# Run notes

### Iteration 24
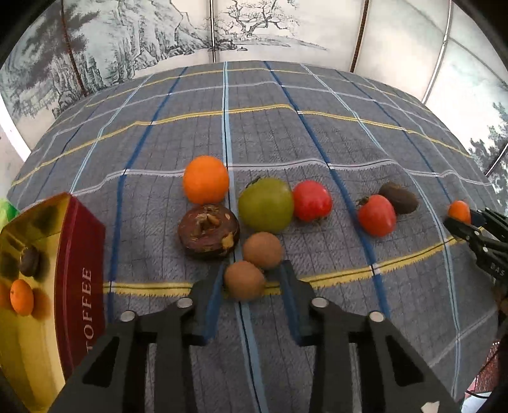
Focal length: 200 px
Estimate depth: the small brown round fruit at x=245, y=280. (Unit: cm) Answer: ~10.4 centimetres

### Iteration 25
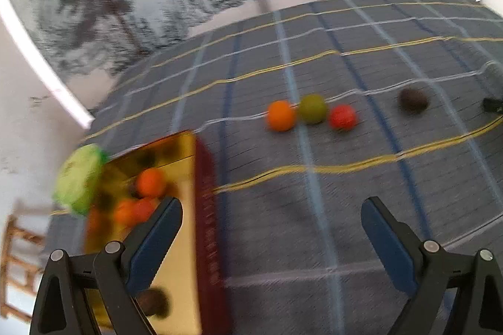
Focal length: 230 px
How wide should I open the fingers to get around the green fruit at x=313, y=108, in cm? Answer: ~3.6 centimetres
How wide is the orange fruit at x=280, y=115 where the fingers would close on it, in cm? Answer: ~3.7 centimetres
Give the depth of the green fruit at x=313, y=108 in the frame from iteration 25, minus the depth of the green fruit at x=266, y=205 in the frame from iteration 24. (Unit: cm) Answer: 14.1 centimetres
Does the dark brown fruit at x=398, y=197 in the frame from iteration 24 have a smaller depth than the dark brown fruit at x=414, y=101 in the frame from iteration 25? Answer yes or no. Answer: yes
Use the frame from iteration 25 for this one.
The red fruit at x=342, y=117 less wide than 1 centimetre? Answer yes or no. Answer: no
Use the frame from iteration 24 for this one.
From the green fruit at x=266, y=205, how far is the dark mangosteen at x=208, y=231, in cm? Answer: ~3.9 centimetres
